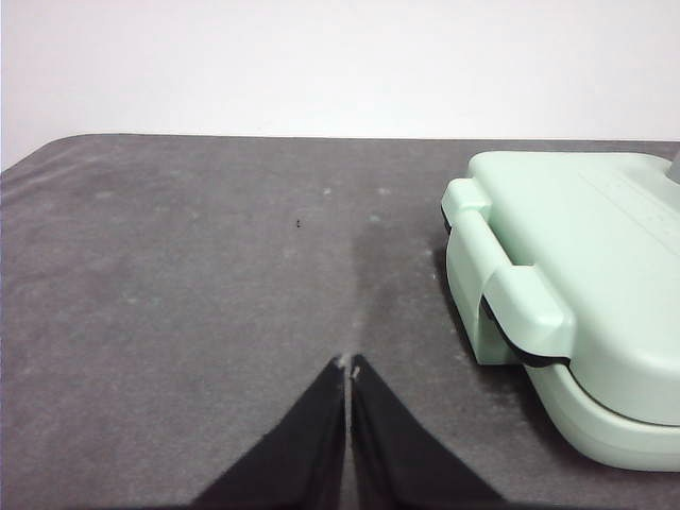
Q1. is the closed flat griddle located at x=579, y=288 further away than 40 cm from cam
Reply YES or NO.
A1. NO.

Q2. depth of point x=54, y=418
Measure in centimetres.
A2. 26.0 cm.

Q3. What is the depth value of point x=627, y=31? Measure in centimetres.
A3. 64.3 cm.

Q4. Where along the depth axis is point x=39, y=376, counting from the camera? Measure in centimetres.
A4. 28.6 cm.

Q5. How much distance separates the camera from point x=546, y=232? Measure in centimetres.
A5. 27.3 cm.

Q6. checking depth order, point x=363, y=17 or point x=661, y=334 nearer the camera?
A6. Point x=661, y=334.

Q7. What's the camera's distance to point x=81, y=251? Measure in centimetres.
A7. 40.8 cm.

